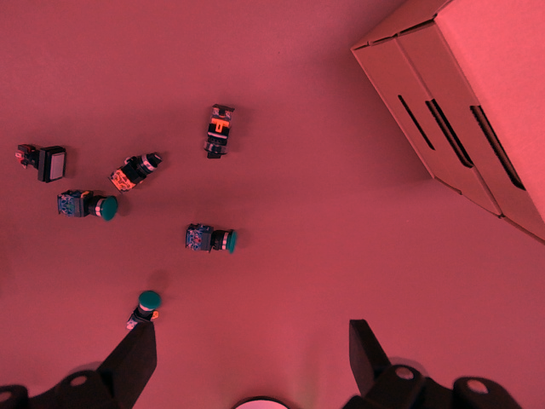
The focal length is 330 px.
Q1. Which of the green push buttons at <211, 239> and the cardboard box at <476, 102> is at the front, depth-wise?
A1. The cardboard box.

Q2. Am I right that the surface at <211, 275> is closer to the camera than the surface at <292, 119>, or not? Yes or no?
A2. No.

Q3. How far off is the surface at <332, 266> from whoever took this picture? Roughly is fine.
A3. Approx. 58 cm.

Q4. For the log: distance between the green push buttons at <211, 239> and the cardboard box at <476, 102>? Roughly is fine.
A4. Approx. 40 cm.

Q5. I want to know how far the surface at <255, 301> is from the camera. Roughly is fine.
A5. Approx. 61 cm.

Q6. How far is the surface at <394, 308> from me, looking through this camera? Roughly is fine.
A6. Approx. 62 cm.

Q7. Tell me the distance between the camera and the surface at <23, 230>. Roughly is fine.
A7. Approx. 54 cm.

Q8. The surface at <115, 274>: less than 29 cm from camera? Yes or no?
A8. No.

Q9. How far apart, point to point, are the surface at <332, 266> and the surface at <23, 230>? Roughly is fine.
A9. Approx. 53 cm.

